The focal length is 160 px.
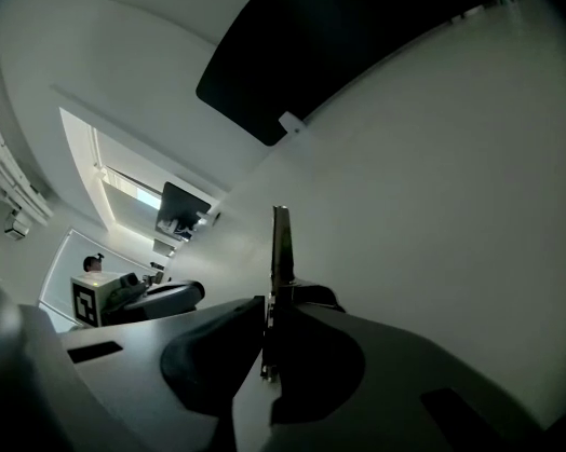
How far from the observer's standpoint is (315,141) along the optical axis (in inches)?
11.31

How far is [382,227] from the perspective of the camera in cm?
14.1

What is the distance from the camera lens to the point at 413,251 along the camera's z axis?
0.112 m

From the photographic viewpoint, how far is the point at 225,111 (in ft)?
1.042

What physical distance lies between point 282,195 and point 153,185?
1.137 m

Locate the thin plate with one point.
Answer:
(279,249)

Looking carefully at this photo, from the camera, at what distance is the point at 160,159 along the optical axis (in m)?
0.543

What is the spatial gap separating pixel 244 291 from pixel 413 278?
24.0 centimetres

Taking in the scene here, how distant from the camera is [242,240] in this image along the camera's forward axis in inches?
14.28

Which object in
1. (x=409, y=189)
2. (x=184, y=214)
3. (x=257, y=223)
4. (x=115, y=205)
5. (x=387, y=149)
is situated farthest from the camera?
(x=115, y=205)

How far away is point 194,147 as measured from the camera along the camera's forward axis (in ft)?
1.689

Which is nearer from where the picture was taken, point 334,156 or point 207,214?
point 334,156

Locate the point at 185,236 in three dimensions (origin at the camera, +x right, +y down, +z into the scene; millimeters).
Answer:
(-605, 73, 912)

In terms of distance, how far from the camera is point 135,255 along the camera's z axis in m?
1.800

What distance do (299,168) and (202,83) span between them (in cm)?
28.7

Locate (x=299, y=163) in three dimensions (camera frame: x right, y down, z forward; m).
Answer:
(0.034, -0.121, 0.303)

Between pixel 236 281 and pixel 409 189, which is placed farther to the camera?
pixel 236 281

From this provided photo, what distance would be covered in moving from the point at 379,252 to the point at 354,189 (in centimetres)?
8.2
